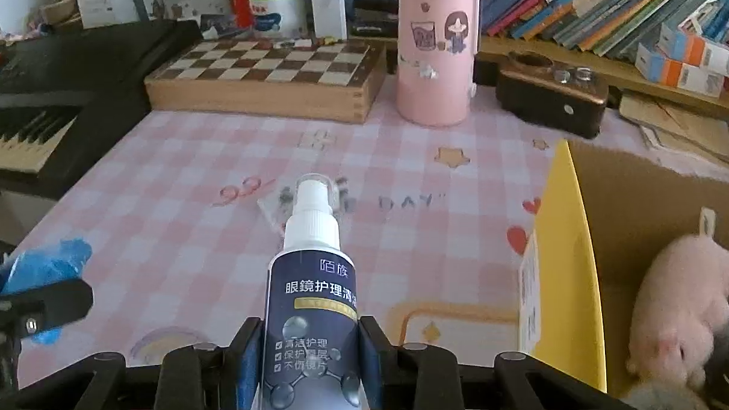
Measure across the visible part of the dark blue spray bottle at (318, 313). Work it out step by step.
Actual span ≈ 2.8 cm
Edges: (265, 313), (357, 313)
Span in pixels = 357 − 265 = 92 px
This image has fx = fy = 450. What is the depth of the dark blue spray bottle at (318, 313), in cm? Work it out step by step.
Depth = focal length × actual span ÷ span in pixels = 450 × 2.8 ÷ 92 = 13.7 cm
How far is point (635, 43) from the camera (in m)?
0.495
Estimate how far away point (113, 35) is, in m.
0.664
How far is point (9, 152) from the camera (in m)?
0.521
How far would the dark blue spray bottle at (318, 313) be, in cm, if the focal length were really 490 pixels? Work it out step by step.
Depth = focal length × actual span ÷ span in pixels = 490 × 2.8 ÷ 92 = 14.9 cm
